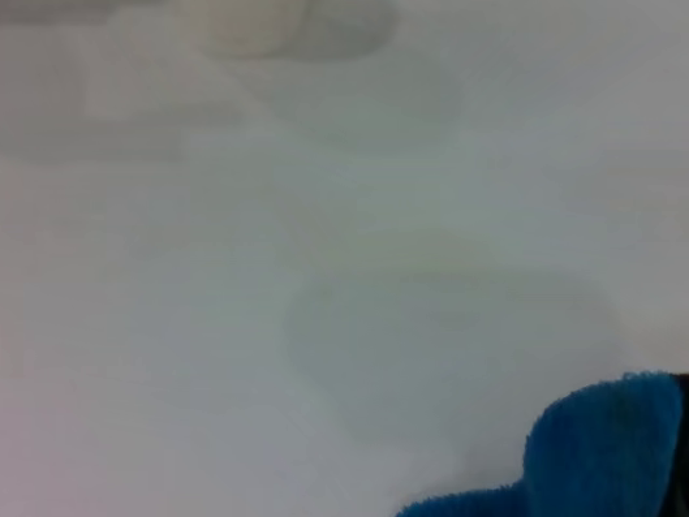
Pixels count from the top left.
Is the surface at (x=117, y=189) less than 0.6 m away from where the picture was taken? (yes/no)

yes

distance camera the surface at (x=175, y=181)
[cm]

28.9 cm

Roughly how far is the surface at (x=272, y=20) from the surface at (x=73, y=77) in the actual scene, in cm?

8.2 cm

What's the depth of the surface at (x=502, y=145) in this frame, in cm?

31.4 cm

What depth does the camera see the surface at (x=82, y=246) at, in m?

0.268 m

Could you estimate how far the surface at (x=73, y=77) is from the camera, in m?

0.318 m

